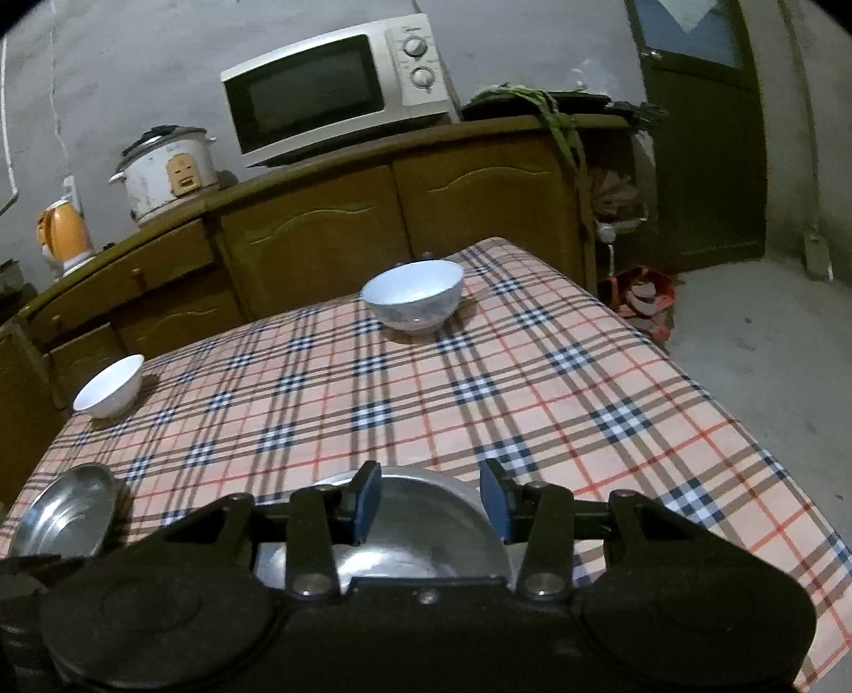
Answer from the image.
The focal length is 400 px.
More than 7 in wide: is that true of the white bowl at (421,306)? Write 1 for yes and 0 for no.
0
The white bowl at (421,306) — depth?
17.5 in
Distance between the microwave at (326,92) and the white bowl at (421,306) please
23.4 in
